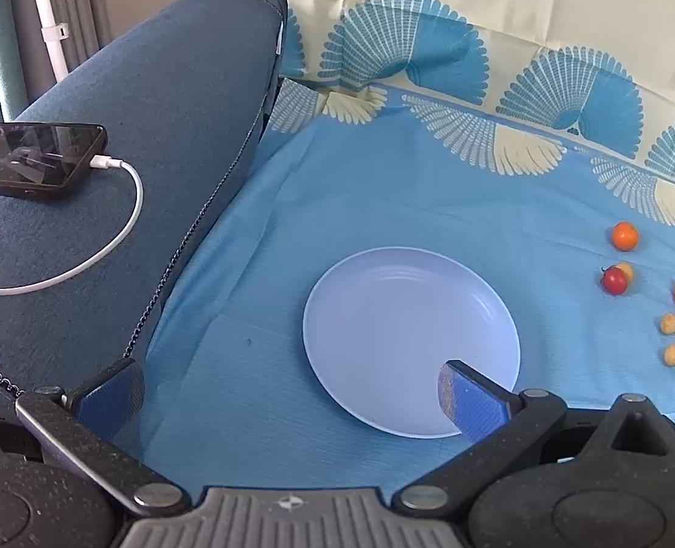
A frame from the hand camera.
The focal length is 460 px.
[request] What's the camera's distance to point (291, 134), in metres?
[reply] 0.565 metres.
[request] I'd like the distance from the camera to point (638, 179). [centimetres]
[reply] 60.5 centimetres.
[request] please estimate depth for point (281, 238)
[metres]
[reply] 0.461 metres.
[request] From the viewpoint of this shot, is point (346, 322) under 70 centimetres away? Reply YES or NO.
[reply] YES.
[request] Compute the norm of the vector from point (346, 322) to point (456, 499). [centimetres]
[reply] 33.4 centimetres.
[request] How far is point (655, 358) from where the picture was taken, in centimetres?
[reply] 40.9 centimetres.
